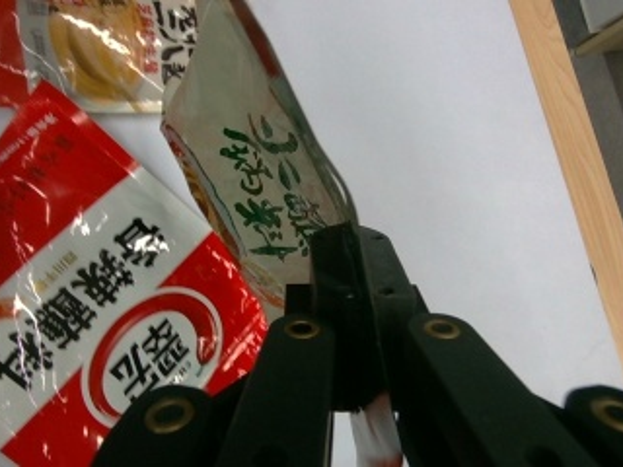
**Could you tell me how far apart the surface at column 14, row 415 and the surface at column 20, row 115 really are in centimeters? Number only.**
15.8

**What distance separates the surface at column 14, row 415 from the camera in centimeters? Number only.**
21.3

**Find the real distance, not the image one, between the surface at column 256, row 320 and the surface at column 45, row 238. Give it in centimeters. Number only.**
12.5

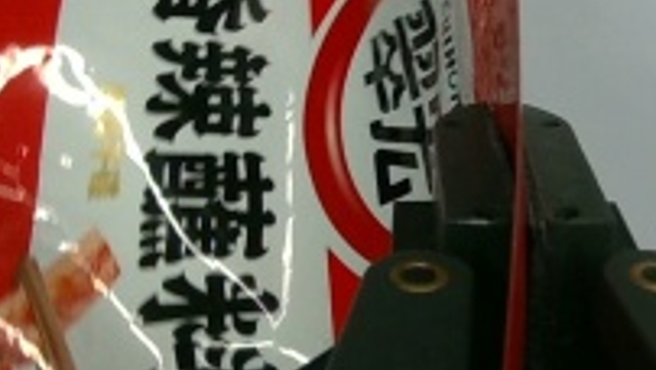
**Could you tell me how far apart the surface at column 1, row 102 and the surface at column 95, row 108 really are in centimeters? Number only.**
2.1

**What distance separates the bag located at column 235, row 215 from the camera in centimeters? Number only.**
16.6

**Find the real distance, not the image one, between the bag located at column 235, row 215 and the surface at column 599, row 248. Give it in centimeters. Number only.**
10.5

